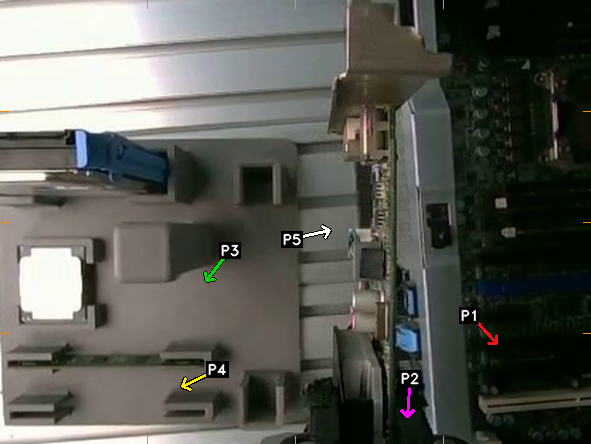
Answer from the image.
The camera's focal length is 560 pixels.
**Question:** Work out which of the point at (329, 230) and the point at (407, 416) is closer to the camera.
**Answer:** point at (407, 416)

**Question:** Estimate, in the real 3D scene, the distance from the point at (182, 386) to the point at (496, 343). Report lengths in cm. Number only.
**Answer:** 22.9

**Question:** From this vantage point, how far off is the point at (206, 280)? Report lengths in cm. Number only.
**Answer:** 41.0

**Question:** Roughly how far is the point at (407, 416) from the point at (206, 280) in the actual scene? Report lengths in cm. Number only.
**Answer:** 29.6

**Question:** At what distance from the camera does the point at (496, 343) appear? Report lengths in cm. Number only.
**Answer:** 38.5

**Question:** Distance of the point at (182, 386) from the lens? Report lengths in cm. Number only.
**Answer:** 41.0

